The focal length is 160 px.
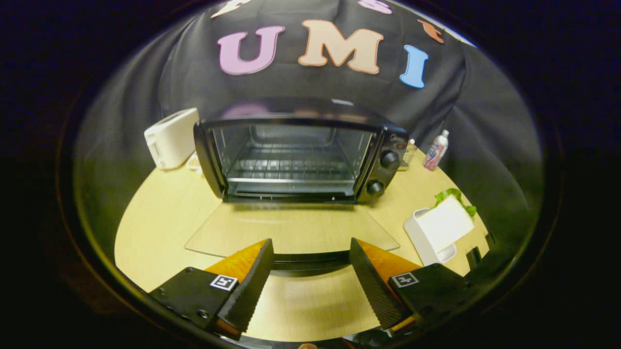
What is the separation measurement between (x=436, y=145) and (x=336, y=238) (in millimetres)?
522

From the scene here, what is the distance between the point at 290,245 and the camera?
0.238 m

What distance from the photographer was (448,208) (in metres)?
0.238

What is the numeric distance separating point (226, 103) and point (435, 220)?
2.803 ft

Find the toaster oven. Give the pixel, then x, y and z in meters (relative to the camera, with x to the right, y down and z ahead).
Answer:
(301, 157), at (-0.030, -0.061, 0.366)

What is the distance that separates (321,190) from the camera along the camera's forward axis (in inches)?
11.58

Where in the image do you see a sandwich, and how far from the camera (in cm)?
[444,223], 22.9 cm

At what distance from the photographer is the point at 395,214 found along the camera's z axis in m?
0.307

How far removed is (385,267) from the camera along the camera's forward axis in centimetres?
8.4

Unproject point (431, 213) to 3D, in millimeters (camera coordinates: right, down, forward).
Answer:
(249, 80, 265)

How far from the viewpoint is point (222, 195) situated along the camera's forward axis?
0.259m

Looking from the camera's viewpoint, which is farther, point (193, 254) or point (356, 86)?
point (356, 86)

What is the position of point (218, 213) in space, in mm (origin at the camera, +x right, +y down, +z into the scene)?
(-189, 73, 268)

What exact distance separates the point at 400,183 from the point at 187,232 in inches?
20.84

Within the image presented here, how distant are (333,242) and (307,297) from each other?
0.118 metres

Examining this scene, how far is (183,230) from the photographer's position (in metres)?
0.218

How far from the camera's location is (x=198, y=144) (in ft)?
0.600

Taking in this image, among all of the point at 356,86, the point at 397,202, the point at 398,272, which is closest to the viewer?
the point at 398,272

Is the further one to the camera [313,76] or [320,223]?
[313,76]
